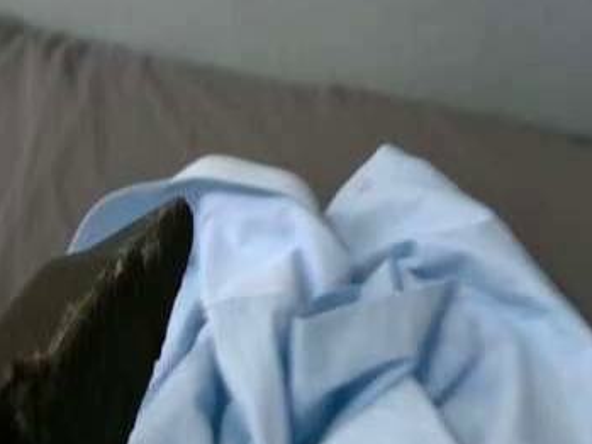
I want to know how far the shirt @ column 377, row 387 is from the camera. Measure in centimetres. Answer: approximately 33.5 centimetres
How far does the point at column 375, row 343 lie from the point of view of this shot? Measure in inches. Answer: approximately 13.8 inches
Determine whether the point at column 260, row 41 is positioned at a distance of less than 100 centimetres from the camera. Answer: yep
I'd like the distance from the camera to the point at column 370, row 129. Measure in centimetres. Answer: approximately 58.1 centimetres
